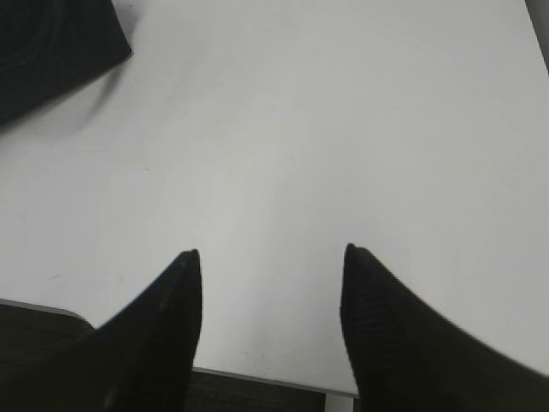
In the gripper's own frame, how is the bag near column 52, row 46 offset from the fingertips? 201 millimetres left; 31 millimetres up; 327 millimetres forward
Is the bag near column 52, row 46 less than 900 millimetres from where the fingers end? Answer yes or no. Yes
